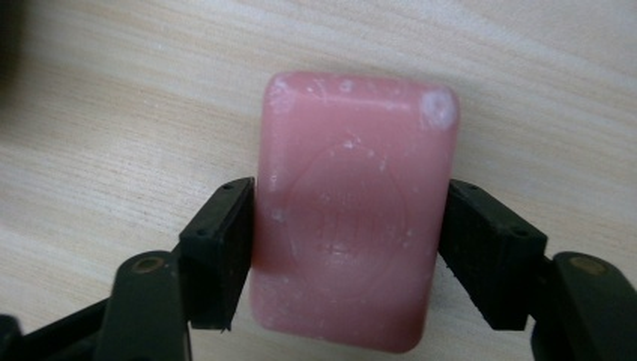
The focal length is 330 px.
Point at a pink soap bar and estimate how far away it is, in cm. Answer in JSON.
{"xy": [359, 131], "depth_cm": 7.8}
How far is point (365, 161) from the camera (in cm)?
7.9
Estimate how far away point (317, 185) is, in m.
0.081
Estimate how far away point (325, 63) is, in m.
0.111
